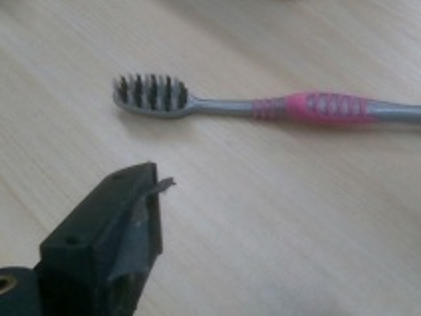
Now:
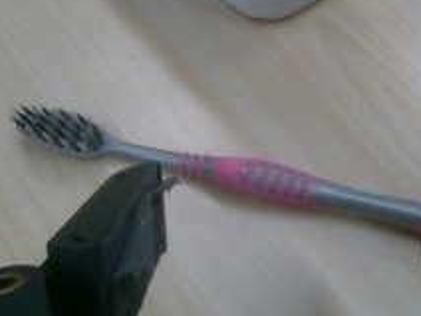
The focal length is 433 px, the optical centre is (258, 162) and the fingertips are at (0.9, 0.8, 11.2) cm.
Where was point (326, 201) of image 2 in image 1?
[381, 117]
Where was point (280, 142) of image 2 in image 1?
[330, 84]
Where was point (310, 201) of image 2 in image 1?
[369, 118]
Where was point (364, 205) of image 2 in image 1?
[413, 115]
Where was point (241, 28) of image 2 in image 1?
[270, 4]
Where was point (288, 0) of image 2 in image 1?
out of view
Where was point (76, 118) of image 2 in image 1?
[165, 79]
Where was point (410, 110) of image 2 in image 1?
out of view
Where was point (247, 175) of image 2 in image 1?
[313, 106]
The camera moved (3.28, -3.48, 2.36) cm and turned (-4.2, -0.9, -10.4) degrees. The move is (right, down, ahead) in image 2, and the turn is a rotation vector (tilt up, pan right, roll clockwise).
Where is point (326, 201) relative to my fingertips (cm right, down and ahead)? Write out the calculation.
Same point in image 1: (381, 117)
Lens distortion: small
With the camera's turn undone = (381, 117) rotated by (4.2, 0.9, 10.4) degrees = (399, 108)
Shift in y = 108 − 201 = -93 px
Pixels from centre = 108 − 162 = -54 px
Depth = (focal length × move down − pixels from centre × move ahead) ÷ shift = (433 × (-3.48) − (-54) × 2.36) ÷ (-93) = (-1506.84 − (-127.44)) ÷ (-93) = -1379.4 ÷ (-93) = 14.8 cm
Right of the camera = (x − centre x) × depth ÷ focal length = (326 − 258) × 14.8 ÷ 433 = 2.3 cm
Down from the camera = (y − centre y) × depth ÷ focal length = (201 − 162) × 14.8 ÷ 433 = 1.3 cm
Offset = (right, down, depth) − fingertips = (2.3, 1.3, 14.8) − (0.9, 0.8, 11.2) = (1.4, 0.5, 3.6) cm
Between the fingers? no
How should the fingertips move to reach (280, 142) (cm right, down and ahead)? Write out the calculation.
Same point in image 1: (330, 84)
Lens distortion: small
With the camera's turn undone = (330, 84) rotated by (4.2, 0.9, 10.4) degrees = (354, 66)
Shift in y = 66 − 142 = -76 px
Pixels from centre = 66 − 162 = -96 px
Depth = (focal length × move down − pixels from centre × move ahead) ÷ shift = (433 × (-3.48) − (-96) × 2.36) ÷ (-76) = (-1506.84 − (-226.56)) ÷ (-76) = -1280.28 ÷ (-76) = 16.8 cm
Right of the camera = (x − centre x) × depth ÷ focal length = (280 − 258) × 16.8 ÷ 433 = 0.9 cm
Down from the camera = (y − centre y) × depth ÷ focal length = (142 − 162) × 16.8 ÷ 433 = -0.8 cm
Offset = (right, down, depth) − fingertips = (0.9, -0.8, 16.8) − (0.9, 0.8, 11.2) = (0.0, -1.6, 5.6) cm
Between the fingers? no
